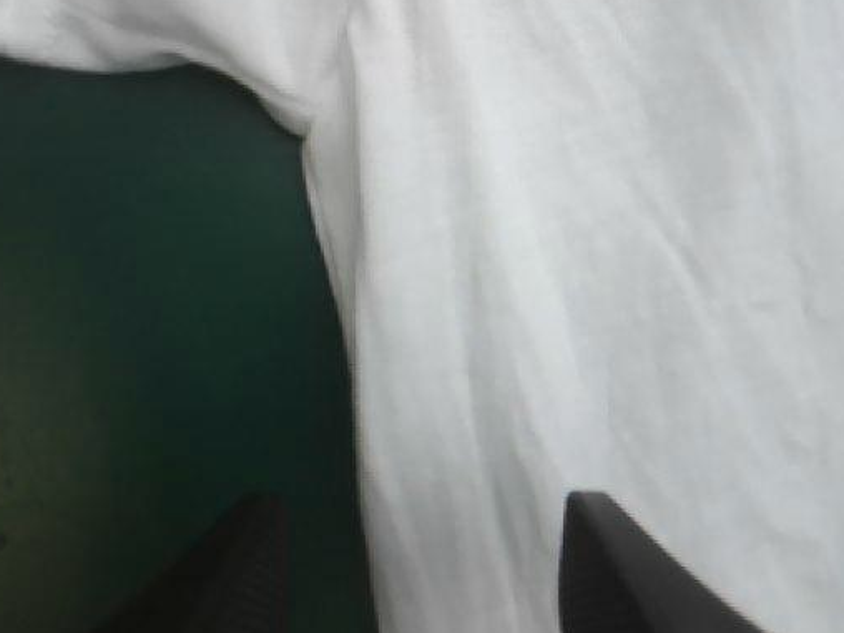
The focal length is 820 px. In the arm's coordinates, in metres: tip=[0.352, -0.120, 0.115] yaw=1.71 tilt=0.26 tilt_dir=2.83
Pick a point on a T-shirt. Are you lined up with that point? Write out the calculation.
T-shirt: pixel (637, 218)
Where the gripper would land: (409, 484)
Offset right in the image ≈ 0.043 m
Offset up in the image ≈ 0.047 m
Image right, in the arm's axes = (cos(yaw), sin(yaw)) = (cos(1.71), sin(1.71)) = (-0.139, 0.990)
Image up, in the arm's axes = (-sin(yaw), cos(yaw)) = (-0.990, -0.139)
Move = offset right × image right + offset up × image up = 0.043 × (-0.139, 0.990) + 0.047 × (-0.990, -0.139) = (-0.053, 0.036) m
Target = tip + move = (0.352, -0.120) + (-0.053, 0.036) = (0.299, -0.084) m
Length of the move = √((-0.053)² + 0.036²) = 0.064 m
Lined up (within 0.02 m)? 0.064 ≥ 0.02, so no
